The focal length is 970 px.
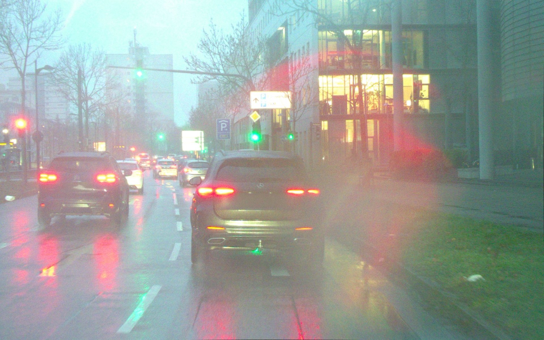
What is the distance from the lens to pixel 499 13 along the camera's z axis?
1634 inches

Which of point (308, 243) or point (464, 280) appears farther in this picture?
point (308, 243)

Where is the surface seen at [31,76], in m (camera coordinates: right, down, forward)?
(-11.93, -4.44, 48.43)

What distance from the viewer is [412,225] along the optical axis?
1820cm

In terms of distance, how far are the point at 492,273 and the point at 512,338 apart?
355cm

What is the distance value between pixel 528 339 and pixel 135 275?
6.50 meters

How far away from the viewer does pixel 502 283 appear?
10.3 metres

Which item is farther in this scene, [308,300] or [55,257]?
[55,257]

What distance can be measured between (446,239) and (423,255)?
70.1 inches

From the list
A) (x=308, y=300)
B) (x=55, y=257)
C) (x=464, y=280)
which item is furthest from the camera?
(x=55, y=257)

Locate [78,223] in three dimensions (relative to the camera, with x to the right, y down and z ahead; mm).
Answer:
(-4127, 1213, 20854)

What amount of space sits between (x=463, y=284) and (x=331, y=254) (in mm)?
2627

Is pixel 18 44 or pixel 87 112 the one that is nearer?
pixel 87 112

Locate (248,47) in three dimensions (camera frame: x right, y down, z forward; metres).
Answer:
(-1.02, -5.67, 46.35)

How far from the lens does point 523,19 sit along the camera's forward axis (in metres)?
42.5

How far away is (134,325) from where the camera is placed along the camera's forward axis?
9148 mm

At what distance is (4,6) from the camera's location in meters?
35.8

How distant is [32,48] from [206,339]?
3862 centimetres

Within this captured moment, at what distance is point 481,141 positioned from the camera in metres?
51.4

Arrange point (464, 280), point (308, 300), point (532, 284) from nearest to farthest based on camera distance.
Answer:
point (532, 284), point (464, 280), point (308, 300)

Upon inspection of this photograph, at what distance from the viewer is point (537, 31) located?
41.1 metres

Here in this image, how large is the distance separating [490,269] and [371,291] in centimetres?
162

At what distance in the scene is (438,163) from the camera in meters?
47.8
